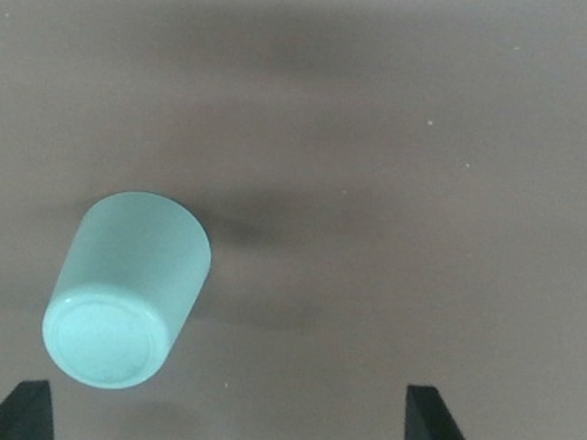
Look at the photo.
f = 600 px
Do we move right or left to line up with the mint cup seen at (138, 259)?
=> Left.
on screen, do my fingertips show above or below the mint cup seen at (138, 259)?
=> Below.
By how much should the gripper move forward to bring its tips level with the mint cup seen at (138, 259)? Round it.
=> 5 in.
